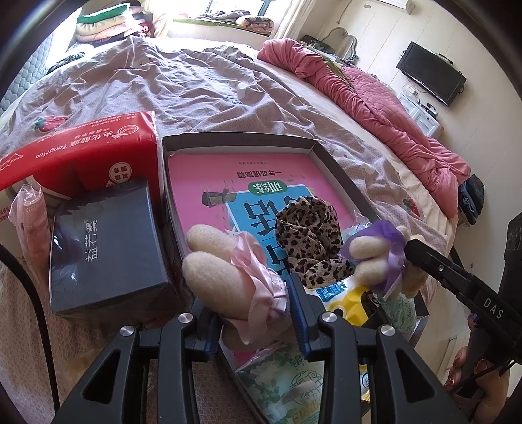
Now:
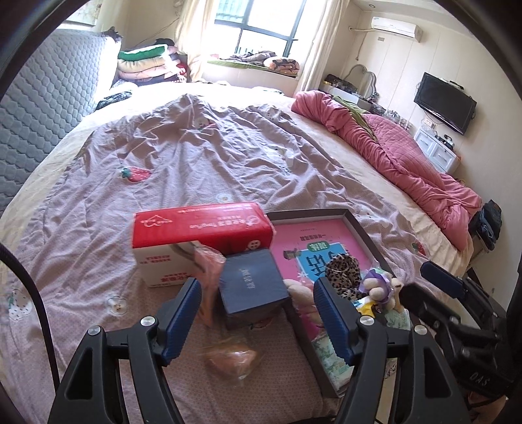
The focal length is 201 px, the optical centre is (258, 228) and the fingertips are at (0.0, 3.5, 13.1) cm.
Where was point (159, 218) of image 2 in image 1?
[15, 156]
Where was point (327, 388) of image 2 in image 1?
out of view
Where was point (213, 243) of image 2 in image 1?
[50, 176]
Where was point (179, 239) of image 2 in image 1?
[15, 178]
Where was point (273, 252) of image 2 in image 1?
[172, 191]
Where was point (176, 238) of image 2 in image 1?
[13, 178]
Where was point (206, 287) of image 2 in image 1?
[25, 257]
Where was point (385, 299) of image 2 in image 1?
[389, 281]
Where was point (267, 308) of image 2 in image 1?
[131, 302]
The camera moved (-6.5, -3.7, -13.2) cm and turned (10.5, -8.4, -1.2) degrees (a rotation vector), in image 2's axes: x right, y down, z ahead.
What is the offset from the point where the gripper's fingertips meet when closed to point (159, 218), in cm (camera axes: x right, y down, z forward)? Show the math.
Same point in image 1: (15, 156)
Lens distortion: too large to triangulate
Depth by eye ≈ 22.6 cm
Right of the camera ≈ -12.3 cm
Down from the camera ≈ -1.3 cm
Offset = (right, down, depth) - fingertips = (-12.3, -1.3, 22.6) - (0.0, 3.5, 13.1) = (-12.3, -4.8, 9.5) cm
If I closed now, would that point be between the fingertips? no
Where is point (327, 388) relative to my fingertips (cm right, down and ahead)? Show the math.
Same point in image 1: out of view, so can't triangulate
Depth by eye ≈ 17.5 cm
Right of the camera ≈ 8.4 cm
Down from the camera ≈ 19.5 cm
Offset = (right, down, depth) - fingertips = (8.4, 19.5, 17.5) - (0.0, 3.5, 13.1) = (8.4, 16.0, 4.4) cm
If I closed now, would that point be between the fingertips? no
